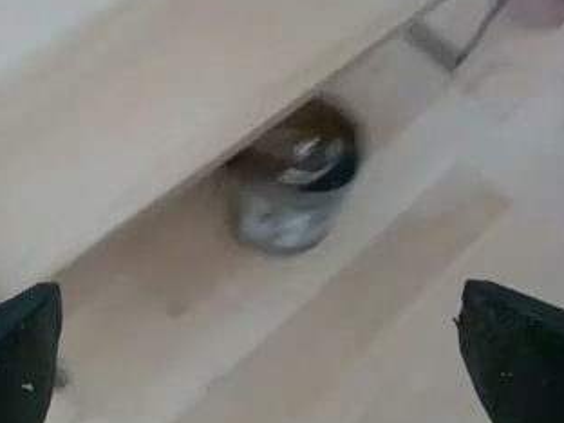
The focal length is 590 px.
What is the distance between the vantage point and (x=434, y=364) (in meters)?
0.400

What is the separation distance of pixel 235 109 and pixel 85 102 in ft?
0.239

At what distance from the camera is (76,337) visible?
366 mm

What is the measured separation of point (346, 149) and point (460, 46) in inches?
8.97

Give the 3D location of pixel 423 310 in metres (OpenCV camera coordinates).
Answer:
(0.094, 0.066, 0.414)

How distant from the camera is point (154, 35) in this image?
0.969 ft

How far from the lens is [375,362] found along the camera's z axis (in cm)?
39.3

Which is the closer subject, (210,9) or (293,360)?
(210,9)

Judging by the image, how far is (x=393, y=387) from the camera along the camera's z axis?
1.275 ft

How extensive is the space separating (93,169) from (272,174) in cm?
11.5

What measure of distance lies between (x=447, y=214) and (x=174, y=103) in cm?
24.8

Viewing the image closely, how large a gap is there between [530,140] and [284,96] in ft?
0.909

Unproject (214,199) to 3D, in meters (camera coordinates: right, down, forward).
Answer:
(-0.051, -0.009, 0.424)

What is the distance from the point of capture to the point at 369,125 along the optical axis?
0.473m

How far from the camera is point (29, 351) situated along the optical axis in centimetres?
8.7

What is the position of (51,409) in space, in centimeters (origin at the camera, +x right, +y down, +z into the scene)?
(-14.2, 12.2, 34.7)

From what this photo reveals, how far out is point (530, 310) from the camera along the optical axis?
95 millimetres

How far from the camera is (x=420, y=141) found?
47.3 centimetres

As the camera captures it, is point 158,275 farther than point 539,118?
No

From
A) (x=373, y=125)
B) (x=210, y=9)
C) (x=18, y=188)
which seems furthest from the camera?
(x=373, y=125)

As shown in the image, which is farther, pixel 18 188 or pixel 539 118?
pixel 539 118

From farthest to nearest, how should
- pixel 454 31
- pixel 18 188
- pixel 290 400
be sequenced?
pixel 454 31 → pixel 290 400 → pixel 18 188

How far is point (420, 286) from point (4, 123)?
0.291m
